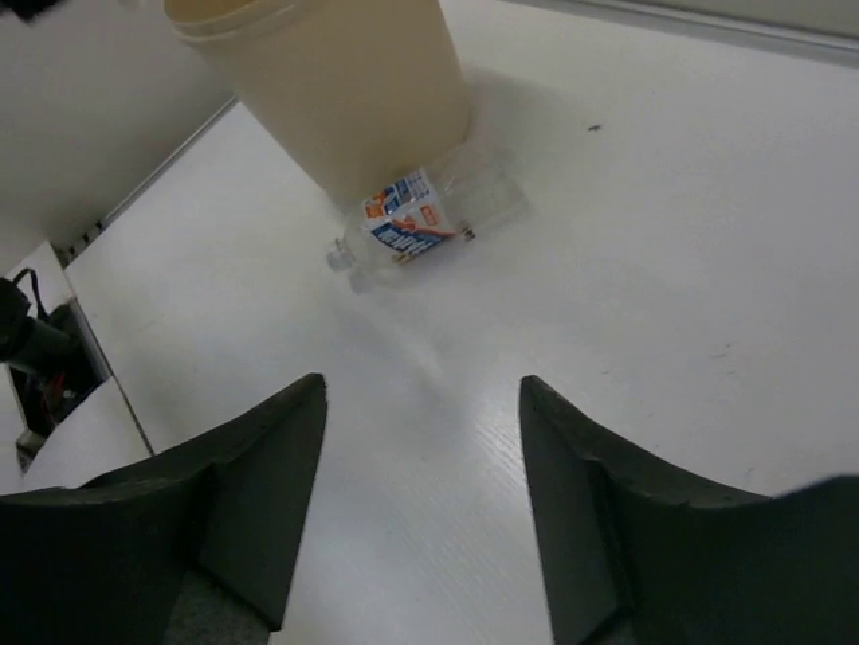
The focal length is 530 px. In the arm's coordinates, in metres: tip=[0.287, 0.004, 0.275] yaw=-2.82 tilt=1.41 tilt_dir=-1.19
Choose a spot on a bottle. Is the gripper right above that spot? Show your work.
Bottle: at (443, 202)
Where the gripper would land: (566, 528)
Gap right in the image ≈ -0.076 m
Gap up in the image ≈ 0.286 m
Image right, in the arm's axes = (cos(yaw), sin(yaw)) = (cos(-2.82), sin(-2.82)) = (-0.949, -0.316)
Image up, in the arm's axes = (-sin(yaw), cos(yaw)) = (0.316, -0.949)
Move = gap right · image right + gap up · image up = -0.076 · (-0.949, -0.316) + 0.286 · (0.316, -0.949) = (0.162, -0.247) m
New position = tip + move = (0.287, 0.004) + (0.162, -0.247) = (0.449, -0.243) m
Distance to move = √(0.162² + (-0.247)²) = 0.295 m
Lined up (within 0.02 m)? 0.295 ≥ 0.02, so no
